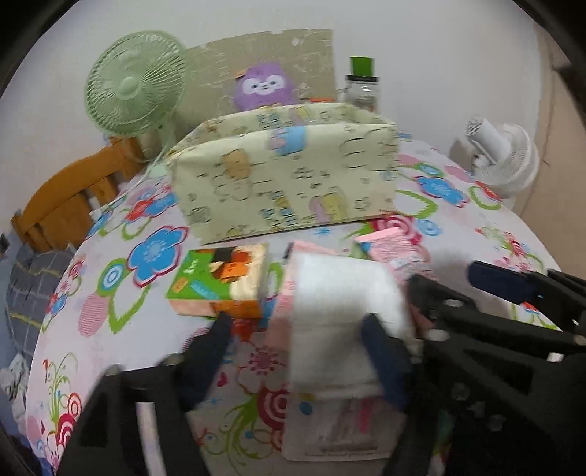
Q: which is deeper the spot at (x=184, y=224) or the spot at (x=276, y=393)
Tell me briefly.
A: The spot at (x=184, y=224) sits farther back.
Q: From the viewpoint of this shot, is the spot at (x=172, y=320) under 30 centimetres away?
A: yep
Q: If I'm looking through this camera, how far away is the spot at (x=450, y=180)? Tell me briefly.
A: The depth is 27.9 centimetres.
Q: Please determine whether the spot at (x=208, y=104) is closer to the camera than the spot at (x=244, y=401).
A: nope
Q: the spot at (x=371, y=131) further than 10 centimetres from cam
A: yep
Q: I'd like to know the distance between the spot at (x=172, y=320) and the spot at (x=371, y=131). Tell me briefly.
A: Roughly 21.8 centimetres in a straight line.
